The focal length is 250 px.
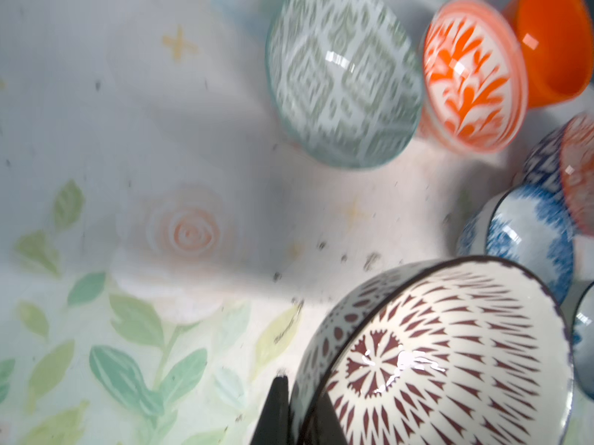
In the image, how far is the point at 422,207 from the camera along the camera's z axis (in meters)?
0.255

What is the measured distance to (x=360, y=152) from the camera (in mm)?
191

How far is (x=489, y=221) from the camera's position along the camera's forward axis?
0.205 m

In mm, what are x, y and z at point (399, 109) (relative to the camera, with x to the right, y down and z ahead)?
(78, -79, 194)

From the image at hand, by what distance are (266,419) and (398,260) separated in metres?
0.207

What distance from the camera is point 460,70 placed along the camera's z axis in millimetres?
238

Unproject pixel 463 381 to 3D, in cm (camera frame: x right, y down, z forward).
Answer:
(8.3, 7.4, 11.8)

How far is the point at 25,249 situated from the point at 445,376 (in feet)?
0.843

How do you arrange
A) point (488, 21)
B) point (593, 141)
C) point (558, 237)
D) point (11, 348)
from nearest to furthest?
point (11, 348)
point (488, 21)
point (558, 237)
point (593, 141)

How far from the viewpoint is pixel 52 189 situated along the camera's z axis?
0.164 meters

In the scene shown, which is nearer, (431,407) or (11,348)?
(431,407)

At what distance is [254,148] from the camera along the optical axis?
0.207m

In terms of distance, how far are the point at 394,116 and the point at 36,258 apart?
263mm

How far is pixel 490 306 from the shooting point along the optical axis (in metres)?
0.108

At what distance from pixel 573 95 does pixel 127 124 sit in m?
0.389

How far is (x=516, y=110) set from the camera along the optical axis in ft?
0.727

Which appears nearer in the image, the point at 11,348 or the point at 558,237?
the point at 11,348

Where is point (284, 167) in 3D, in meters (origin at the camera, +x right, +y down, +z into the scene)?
(-0.011, -0.042, 0.213)

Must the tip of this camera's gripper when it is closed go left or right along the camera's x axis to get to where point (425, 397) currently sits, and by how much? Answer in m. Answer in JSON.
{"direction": "right", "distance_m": 0.066}

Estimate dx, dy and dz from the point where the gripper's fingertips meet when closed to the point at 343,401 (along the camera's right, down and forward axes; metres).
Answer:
(0.022, 0.024, 0.023)

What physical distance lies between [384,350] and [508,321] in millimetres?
56

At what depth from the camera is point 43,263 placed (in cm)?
16.0

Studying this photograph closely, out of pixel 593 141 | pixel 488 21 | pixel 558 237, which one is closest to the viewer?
pixel 488 21

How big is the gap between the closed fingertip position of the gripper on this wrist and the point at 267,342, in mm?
115

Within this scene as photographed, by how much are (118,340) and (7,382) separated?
6.2 cm

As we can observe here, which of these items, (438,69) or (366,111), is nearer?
(366,111)

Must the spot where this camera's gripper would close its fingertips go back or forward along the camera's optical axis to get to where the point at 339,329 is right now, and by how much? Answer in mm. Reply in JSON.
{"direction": "back", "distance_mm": 22}
